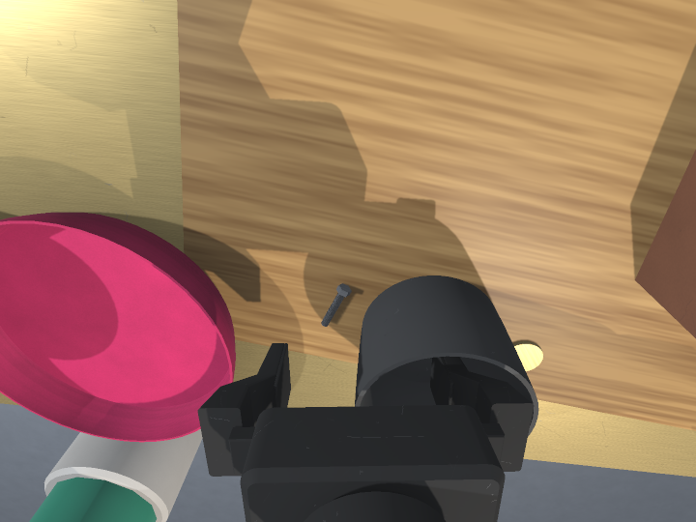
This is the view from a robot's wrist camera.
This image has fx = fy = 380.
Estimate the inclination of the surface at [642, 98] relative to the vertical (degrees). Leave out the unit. 90
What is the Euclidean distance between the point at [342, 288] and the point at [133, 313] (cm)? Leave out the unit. 11
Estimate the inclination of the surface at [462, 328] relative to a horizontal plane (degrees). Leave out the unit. 89
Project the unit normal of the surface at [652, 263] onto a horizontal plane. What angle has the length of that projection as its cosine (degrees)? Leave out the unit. 0
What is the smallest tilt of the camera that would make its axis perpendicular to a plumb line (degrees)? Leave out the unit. 59
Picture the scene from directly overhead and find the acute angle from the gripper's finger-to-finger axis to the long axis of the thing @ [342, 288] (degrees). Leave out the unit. 65
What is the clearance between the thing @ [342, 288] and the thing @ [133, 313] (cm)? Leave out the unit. 4
